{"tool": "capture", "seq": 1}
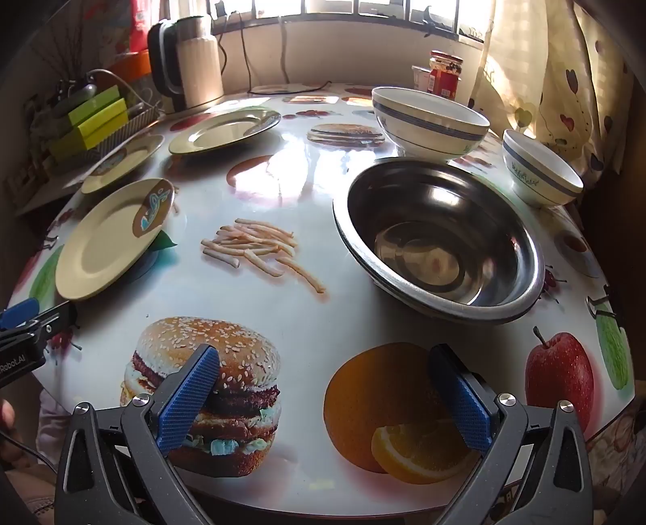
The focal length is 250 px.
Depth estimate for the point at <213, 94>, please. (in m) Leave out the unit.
0.389
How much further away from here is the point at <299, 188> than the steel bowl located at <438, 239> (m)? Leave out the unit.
0.037
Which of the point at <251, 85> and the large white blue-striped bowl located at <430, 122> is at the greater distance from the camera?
point at <251, 85>
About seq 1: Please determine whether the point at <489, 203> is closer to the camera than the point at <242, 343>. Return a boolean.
false
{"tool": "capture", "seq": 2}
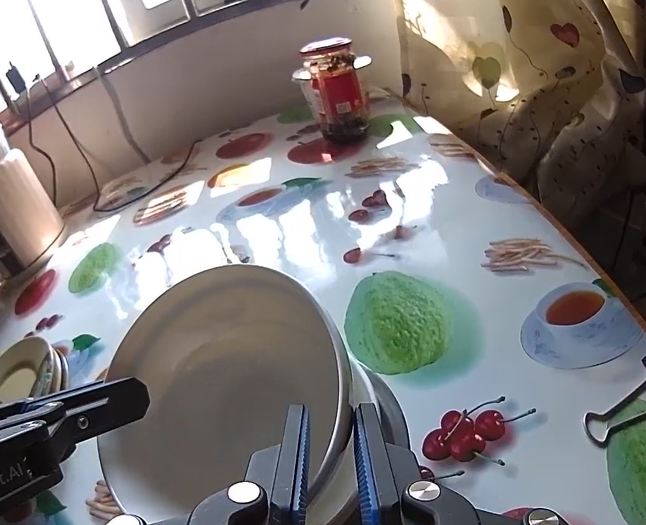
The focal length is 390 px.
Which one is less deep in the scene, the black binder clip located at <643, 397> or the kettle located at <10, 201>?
black binder clip
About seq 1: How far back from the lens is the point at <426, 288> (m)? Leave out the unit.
0.138
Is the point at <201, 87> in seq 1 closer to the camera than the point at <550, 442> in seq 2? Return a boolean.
false
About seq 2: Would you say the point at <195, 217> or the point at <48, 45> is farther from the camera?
point at <48, 45>
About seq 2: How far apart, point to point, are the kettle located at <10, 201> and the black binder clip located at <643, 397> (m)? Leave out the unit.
0.724
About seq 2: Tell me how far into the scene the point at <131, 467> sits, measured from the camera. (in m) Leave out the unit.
0.130
